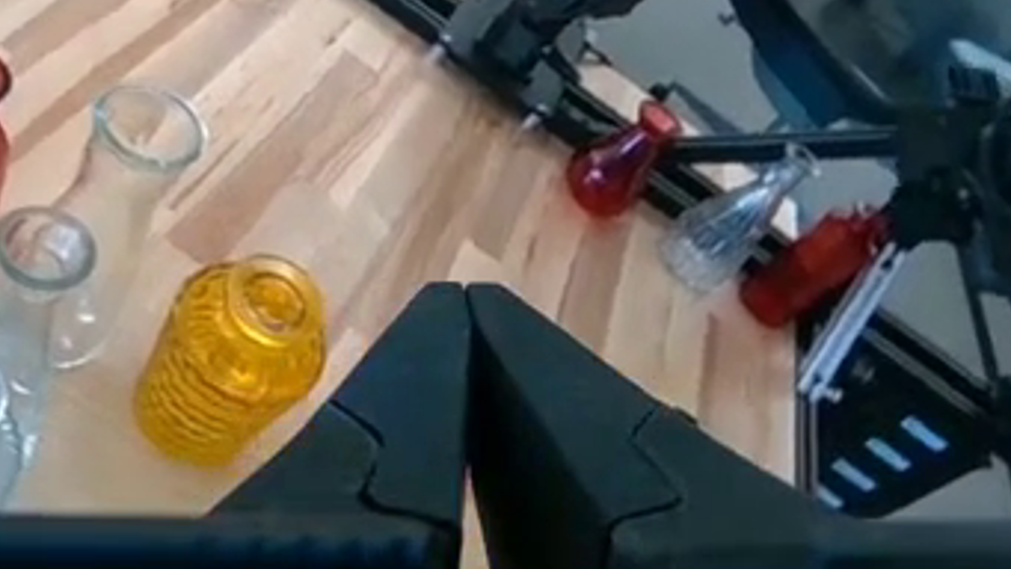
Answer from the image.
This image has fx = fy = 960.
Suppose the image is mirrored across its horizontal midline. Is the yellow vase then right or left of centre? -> Left
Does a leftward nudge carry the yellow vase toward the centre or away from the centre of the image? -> Away from the centre
